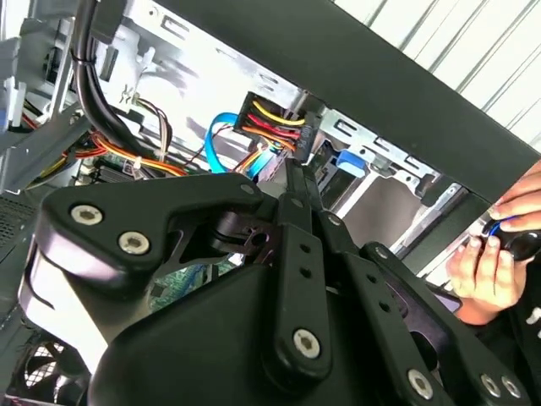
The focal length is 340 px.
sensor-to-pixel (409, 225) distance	8.8in
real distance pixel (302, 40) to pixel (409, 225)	5.6in
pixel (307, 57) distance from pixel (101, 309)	5.0in
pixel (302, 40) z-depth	5.6in
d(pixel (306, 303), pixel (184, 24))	4.9in
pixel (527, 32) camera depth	12.1in
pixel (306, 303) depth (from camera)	2.9in
